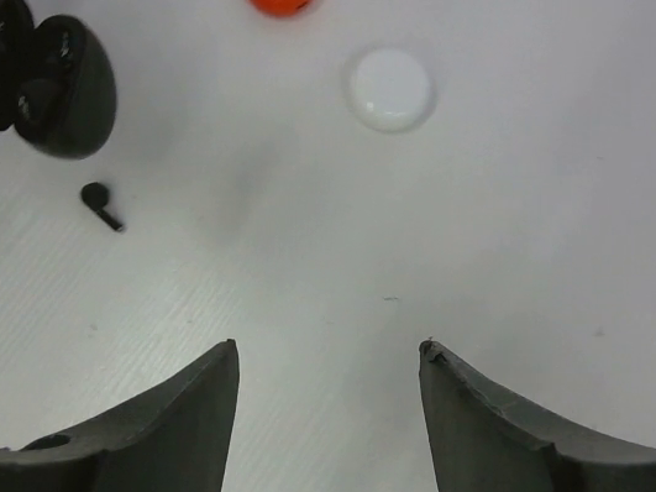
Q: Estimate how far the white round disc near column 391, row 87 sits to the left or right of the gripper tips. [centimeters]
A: 3.5 to the right
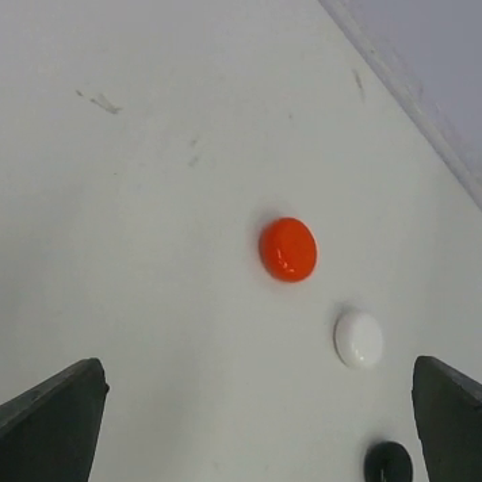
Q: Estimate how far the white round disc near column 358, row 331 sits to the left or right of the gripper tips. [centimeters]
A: 7.8 to the right
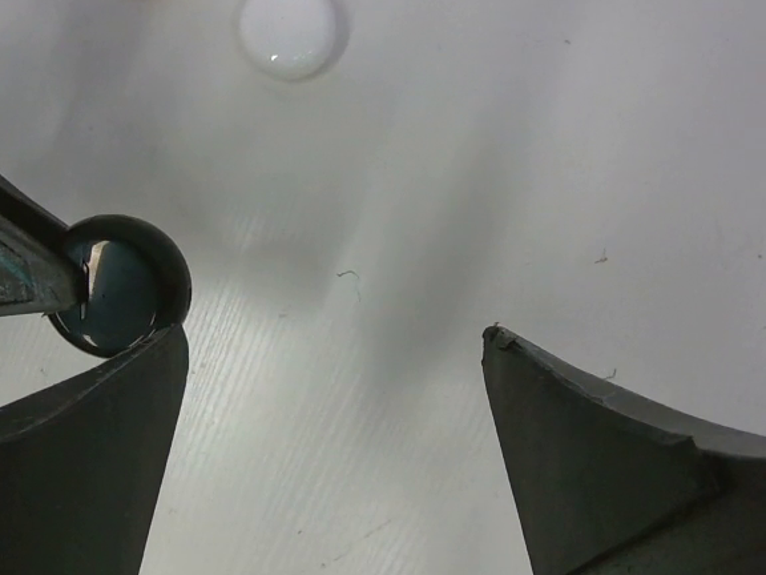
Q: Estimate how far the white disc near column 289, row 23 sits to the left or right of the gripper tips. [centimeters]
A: 2.2 to the left
